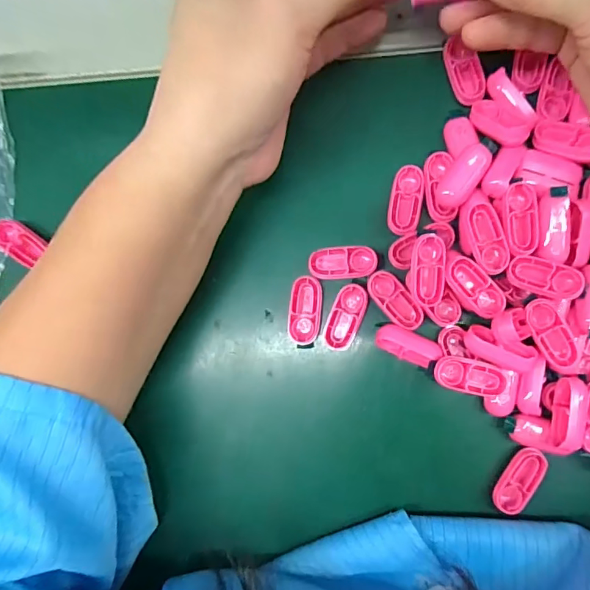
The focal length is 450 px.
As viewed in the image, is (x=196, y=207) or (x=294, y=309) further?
(x=294, y=309)

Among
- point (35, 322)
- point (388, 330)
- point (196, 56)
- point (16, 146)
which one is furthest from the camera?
point (16, 146)

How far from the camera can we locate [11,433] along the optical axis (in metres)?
0.181

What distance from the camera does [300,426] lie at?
0.783ft

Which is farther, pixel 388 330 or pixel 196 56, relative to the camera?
pixel 388 330

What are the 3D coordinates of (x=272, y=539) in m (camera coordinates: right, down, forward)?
(-0.009, 0.124, 0.229)

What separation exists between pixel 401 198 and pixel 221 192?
0.293 feet

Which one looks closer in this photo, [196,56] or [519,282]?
[196,56]

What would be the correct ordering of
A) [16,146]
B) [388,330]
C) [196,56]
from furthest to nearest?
1. [16,146]
2. [388,330]
3. [196,56]

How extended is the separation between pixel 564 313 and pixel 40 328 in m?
0.225

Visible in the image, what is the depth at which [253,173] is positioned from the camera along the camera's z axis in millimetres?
202

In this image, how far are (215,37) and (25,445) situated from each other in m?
0.162

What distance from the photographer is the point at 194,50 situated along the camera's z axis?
6.63 inches

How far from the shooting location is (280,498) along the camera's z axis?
234 mm

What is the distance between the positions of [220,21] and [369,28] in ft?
0.279

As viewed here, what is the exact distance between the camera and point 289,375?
0.786 ft

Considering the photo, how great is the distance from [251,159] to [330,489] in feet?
0.546

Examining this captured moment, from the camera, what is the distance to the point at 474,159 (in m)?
0.206

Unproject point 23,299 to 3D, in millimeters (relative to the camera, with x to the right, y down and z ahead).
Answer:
(-101, 3, 191)

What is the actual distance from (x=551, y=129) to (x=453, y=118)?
0.047 m

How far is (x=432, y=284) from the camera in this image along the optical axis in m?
0.210

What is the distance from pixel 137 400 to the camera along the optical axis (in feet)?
0.782

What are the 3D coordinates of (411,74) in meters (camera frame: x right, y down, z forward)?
(0.067, -0.122, 0.251)
